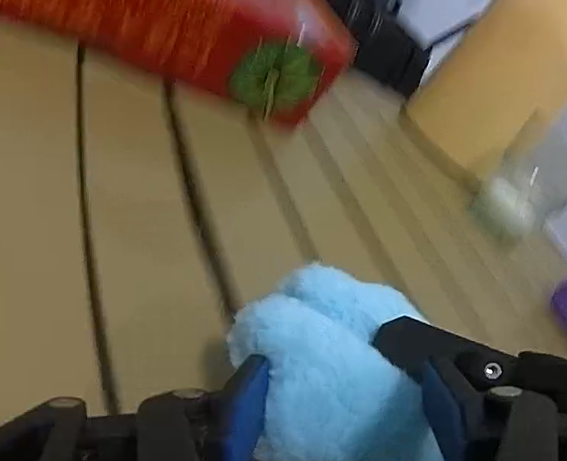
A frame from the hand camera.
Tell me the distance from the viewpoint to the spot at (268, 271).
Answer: 259 mm.
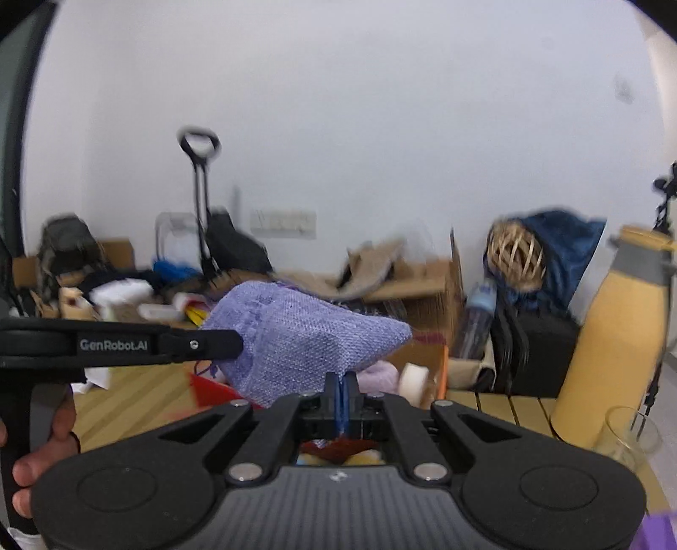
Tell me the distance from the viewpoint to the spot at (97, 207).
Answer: 1275 mm.
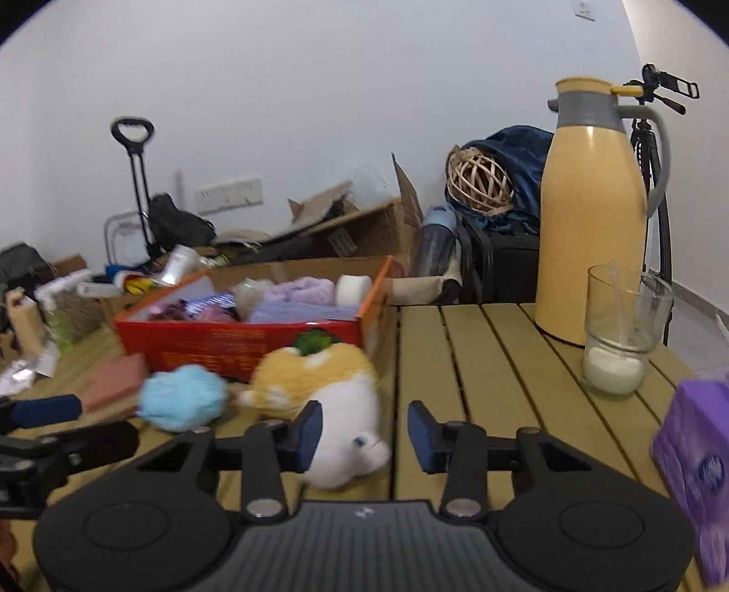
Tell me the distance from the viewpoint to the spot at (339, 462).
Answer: 190 mm.
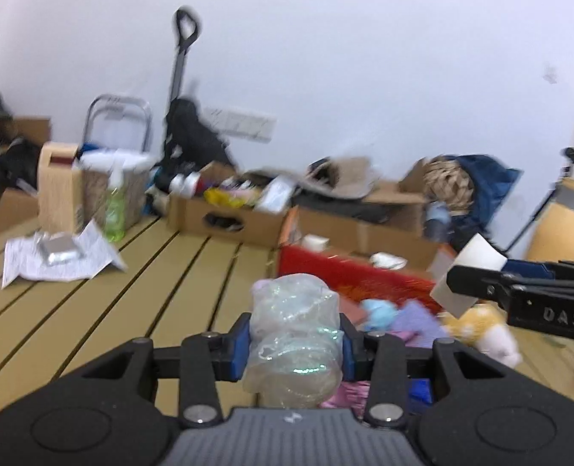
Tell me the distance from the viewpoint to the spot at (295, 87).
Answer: 1043 mm.
